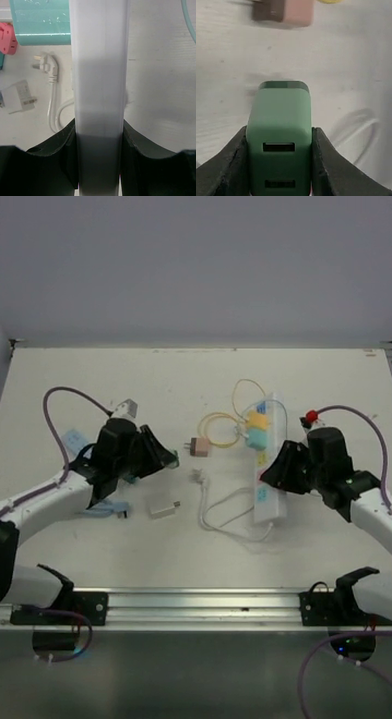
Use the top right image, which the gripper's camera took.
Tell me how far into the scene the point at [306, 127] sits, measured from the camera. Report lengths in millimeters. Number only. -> 117
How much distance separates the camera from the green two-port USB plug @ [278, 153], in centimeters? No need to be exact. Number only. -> 12
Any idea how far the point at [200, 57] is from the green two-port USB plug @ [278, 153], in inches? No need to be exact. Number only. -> 5
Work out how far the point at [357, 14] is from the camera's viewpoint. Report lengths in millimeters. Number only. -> 321
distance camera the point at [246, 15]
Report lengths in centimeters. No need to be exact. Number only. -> 24
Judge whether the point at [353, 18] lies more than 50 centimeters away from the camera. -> no
